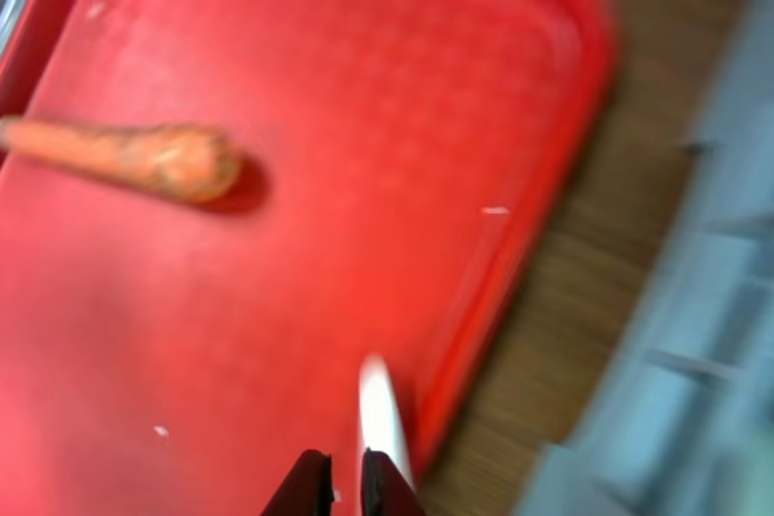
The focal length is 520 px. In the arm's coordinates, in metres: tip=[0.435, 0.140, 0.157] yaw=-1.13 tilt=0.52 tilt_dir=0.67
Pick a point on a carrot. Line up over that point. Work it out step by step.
Carrot: pixel (175, 160)
Going straight down, the gripper lands at: (385, 382)
Error right in the image ≈ -0.095 m
Error up in the image ≈ 0.102 m
Image right, in the arm's axes = (cos(yaw), sin(yaw)) = (cos(-1.13), sin(-1.13)) = (0.427, -0.904)
Image up, in the arm's axes = (-sin(yaw), cos(yaw)) = (0.904, 0.427)
Move = error right * image right + error up * image up = -0.095 * (0.427, -0.904) + 0.102 * (0.904, 0.427) = (0.052, 0.129) m
Target = tip + move = (0.435, 0.140) + (0.052, 0.129) = (0.487, 0.269) m
Length of the move = sqrt(0.052^2 + 0.129^2) = 0.139 m
Lined up before the move (within 0.02 m)? 0.139 >= 0.02, so no
